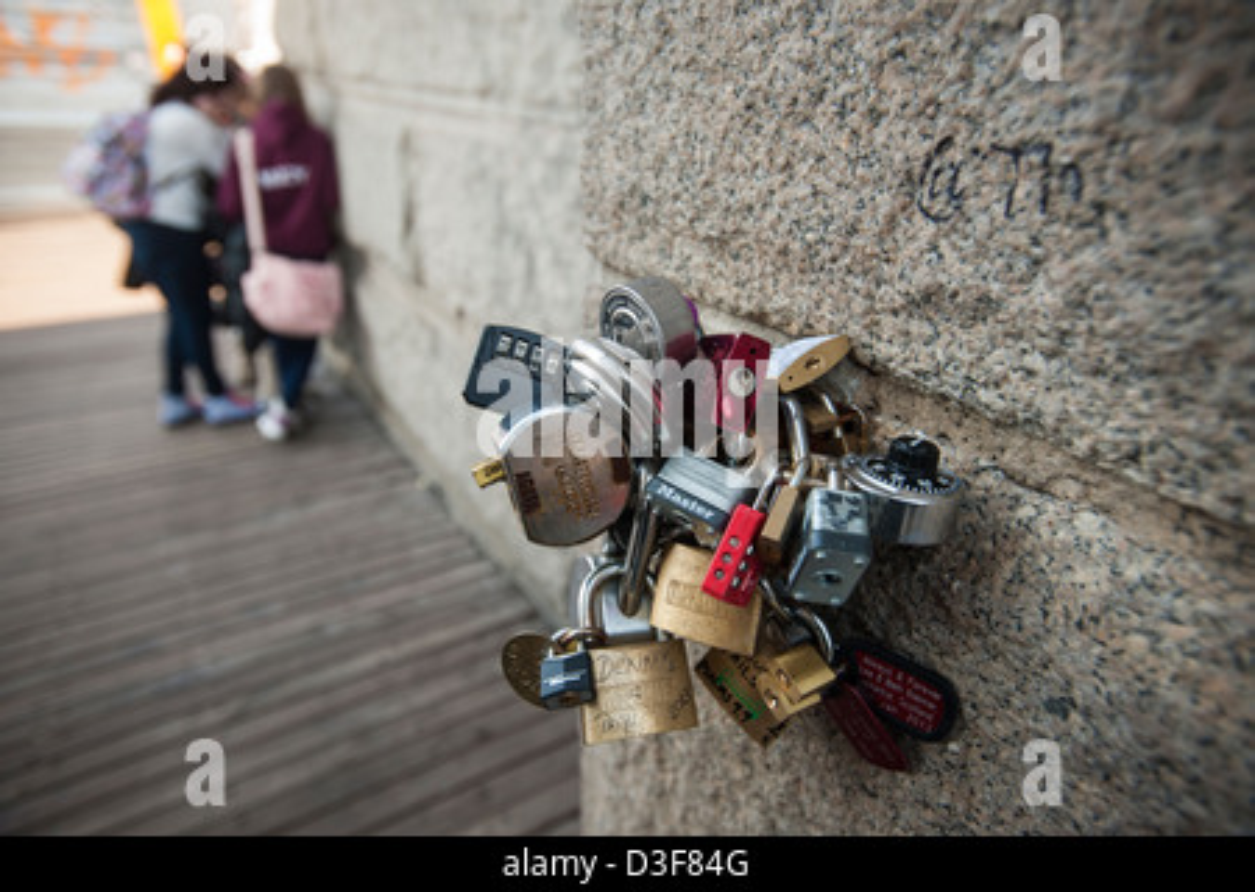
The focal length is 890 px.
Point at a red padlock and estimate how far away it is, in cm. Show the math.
Position in the image: (740, 550)
Edge pixels: (723, 600), (776, 472)
Size in pixels = √((776 - 723)² + (600 - 472)²) = 139 px
Real size ≈ 5.6 cm
Depth = focal length · real size / size in pixels = 890 · 5.6 / 139 = 35.9 cm
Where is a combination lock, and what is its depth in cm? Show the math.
Position in the image: (907, 491)
Edge pixels: (849, 455), (949, 533)
Size in pixels = √((949 - 849)² + (533 - 455)²) = 127 px
Real size ≈ 5.0 cm
Depth = focal length · real size / size in pixels = 890 · 5.0 / 127 = 35.0 cm
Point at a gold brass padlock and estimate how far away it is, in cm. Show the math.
Position in the image: (634, 681)
Edge pixels: (595, 572), (653, 731)
Size in pixels = √((653 - 595)² + (731 - 572)²) = 169 px
Real size ≈ 8.0 cm
Depth = focal length · real size / size in pixels = 890 · 8.0 / 169 = 42.1 cm
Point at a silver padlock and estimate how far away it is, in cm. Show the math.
Position in the image: (561, 475)
Edge pixels: (506, 436), (617, 517)
Size in pixels = √((617 - 506)² + (517 - 436)²) = 137 px
Real size ≈ 6.2 cm
Depth = focal length · real size / size in pixels = 890 · 6.2 / 137 = 40.3 cm
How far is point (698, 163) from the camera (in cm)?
45.7
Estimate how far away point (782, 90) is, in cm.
39.9
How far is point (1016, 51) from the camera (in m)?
0.31
